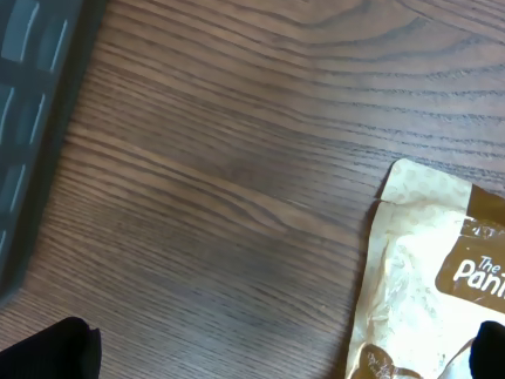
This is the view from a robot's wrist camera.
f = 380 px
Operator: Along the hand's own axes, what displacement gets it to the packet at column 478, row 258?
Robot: right by 10.8 centimetres, then down by 4.0 centimetres, then forward by 9.7 centimetres
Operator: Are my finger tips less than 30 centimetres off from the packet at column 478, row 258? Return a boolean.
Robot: true
